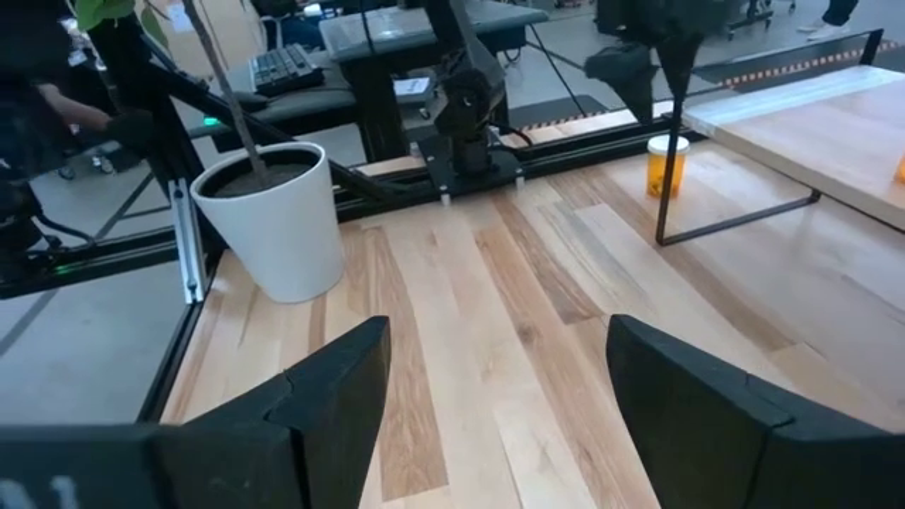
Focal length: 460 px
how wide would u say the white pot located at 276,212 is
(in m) roughly 0.122 metres
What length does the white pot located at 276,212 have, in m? around 0.175 metres
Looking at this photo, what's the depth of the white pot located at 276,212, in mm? It's 434 millimetres away.
